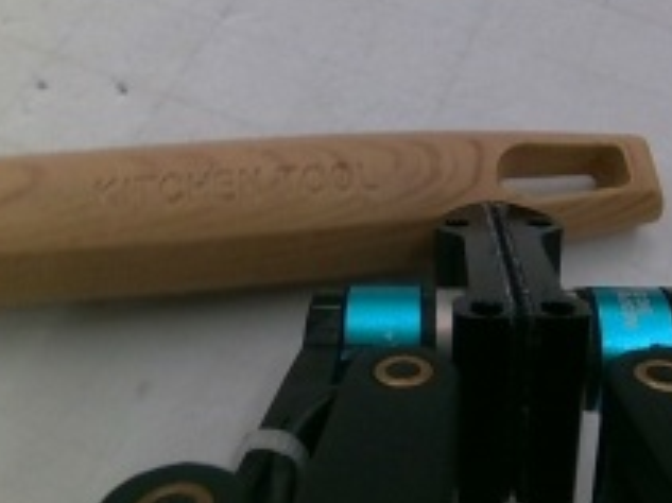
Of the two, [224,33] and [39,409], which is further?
[224,33]

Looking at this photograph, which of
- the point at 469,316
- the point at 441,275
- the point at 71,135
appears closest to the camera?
the point at 469,316

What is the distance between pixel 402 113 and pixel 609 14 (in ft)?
0.177

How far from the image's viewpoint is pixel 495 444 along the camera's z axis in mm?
75

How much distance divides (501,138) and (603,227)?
2.3cm

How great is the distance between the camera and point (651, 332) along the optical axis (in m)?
0.074

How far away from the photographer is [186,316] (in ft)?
0.367

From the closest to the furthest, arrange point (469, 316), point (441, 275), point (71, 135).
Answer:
point (469, 316) → point (441, 275) → point (71, 135)

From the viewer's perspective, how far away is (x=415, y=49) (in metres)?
0.137

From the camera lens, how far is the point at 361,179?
0.340ft

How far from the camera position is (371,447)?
58mm

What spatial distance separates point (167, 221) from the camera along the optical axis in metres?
0.100

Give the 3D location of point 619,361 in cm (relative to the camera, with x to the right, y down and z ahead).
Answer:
(2.8, 1.1, 6.7)

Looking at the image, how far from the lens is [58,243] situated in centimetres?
9.9

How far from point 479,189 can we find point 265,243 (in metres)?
0.033

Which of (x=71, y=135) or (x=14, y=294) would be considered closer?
(x=14, y=294)

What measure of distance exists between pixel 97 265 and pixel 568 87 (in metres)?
0.092

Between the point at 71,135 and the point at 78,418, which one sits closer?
the point at 78,418

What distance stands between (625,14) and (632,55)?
12mm

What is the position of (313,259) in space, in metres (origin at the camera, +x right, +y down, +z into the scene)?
(-0.003, 0.001, 0.105)

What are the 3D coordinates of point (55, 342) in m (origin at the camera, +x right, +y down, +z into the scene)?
(-0.041, 0.014, 0.110)

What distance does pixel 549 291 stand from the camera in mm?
75

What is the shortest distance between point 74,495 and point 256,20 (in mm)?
91
